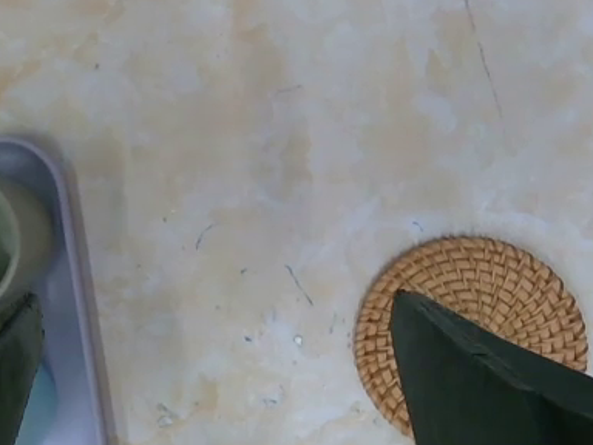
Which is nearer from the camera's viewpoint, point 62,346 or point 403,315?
point 403,315

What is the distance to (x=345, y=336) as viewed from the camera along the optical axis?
12.27 inches

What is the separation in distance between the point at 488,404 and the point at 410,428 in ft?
0.737

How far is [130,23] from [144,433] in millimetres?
219

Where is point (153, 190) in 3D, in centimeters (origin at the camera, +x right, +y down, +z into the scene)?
(-7.6, -1.7, 31.5)

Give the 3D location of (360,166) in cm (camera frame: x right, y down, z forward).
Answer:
(3.1, -2.8, 30.9)

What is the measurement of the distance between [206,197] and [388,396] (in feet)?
0.447

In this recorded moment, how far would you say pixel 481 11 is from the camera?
0.995 ft

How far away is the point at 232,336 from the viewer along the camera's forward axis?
0.315 metres

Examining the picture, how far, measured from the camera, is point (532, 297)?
30.2 centimetres

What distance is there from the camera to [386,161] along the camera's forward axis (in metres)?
0.308

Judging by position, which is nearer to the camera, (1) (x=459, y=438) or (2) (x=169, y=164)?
(1) (x=459, y=438)

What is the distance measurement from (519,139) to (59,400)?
0.274m

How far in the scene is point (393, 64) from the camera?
0.306 metres

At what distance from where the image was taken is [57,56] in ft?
1.037

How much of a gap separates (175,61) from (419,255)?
16.0cm

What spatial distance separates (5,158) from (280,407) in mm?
199

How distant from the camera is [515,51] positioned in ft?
0.994

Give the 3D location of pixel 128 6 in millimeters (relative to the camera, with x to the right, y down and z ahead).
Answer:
(-89, -115, 313)

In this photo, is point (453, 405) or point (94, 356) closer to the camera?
point (453, 405)

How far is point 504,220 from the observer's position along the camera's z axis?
305 millimetres

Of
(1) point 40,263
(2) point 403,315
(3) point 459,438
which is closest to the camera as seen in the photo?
(3) point 459,438

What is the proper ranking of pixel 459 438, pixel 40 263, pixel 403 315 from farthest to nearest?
pixel 40 263, pixel 403 315, pixel 459 438
